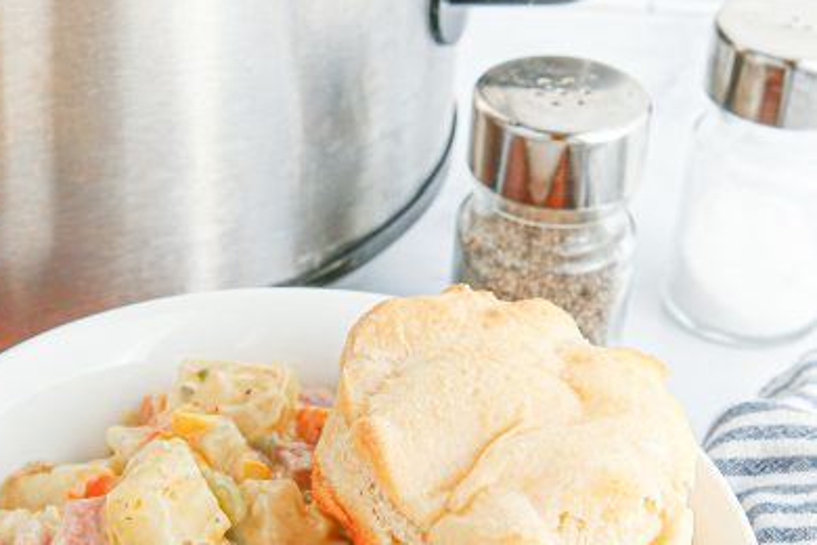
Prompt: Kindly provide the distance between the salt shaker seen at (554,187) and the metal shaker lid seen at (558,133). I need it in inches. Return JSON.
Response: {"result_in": 0.6}

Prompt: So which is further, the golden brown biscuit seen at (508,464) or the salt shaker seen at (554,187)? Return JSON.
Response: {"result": "salt shaker"}

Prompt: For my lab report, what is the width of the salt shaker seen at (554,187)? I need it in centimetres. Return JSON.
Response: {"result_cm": 3.8}

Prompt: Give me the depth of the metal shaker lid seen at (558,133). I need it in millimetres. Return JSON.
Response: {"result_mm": 561}

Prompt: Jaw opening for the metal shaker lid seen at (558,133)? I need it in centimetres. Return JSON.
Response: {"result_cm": 4.0}

